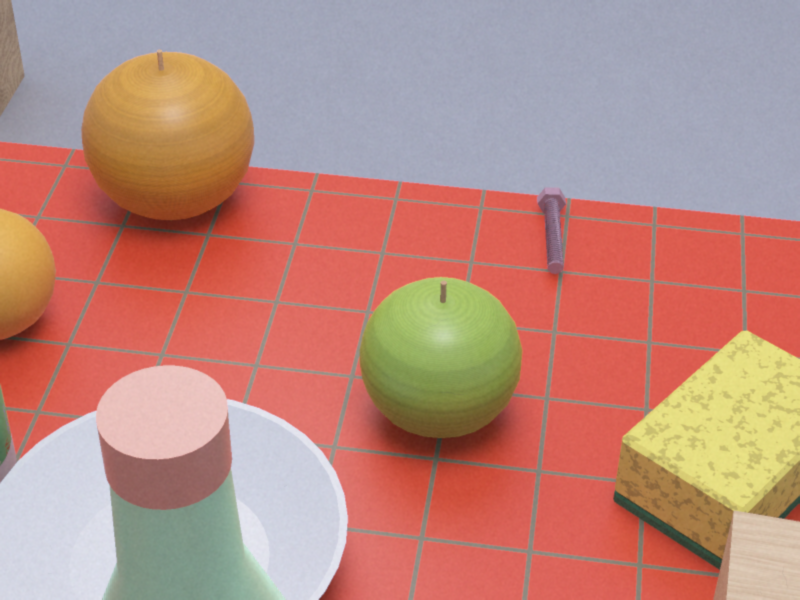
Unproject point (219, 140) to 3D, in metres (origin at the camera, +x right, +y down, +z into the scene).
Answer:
(-0.086, -0.076, 0.734)

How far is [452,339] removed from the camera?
24.63 inches

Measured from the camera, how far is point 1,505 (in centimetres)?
60.4

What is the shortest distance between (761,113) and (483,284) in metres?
1.799

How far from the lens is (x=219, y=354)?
0.704 metres

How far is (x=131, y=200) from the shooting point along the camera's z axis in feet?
2.439

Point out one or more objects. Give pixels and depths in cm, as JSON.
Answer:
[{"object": "sponge", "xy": [717, 448], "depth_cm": 61.0}]

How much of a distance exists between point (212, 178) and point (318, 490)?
0.191 m

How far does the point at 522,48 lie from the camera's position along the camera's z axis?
101.28 inches

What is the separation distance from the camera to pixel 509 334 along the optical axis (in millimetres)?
640

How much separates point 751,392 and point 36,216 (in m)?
0.365

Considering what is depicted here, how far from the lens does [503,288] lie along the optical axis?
0.740m

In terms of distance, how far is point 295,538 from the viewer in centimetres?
61.1

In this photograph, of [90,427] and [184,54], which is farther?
[184,54]

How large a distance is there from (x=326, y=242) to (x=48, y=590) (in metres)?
0.243

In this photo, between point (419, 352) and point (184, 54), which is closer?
point (419, 352)

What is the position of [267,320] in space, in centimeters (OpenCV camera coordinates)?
(-6.2, 1.0, 72.1)
